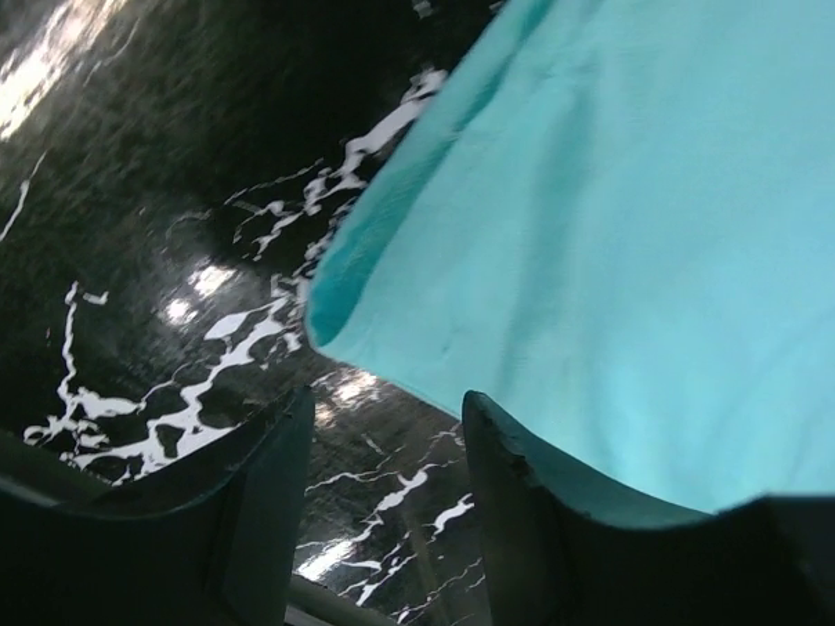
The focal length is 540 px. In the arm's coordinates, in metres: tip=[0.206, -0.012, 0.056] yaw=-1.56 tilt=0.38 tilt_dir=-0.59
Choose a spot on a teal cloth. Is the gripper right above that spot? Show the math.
Teal cloth: at (593, 242)
Where the gripper would land: (358, 320)
Offset right in the picture ≈ 0.085 m
Offset up in the picture ≈ 0.024 m
Picture right, in the arm's axes = (cos(yaw), sin(yaw)) = (cos(-1.56), sin(-1.56)) = (0.011, -1.000)
Picture up, in the arm's axes = (-sin(yaw), cos(yaw)) = (1.000, 0.011)
Move = offset right · picture right + offset up · picture up = 0.085 · (0.011, -1.000) + 0.024 · (1.000, 0.011) = (0.025, -0.085) m
Goal = tip + move = (0.206, -0.012) + (0.025, -0.085) = (0.231, -0.097) m
Distance to move = √(0.025² + (-0.085)²) = 0.089 m
Lined up (within 0.02 m)? 0.089 ≥ 0.02, so no
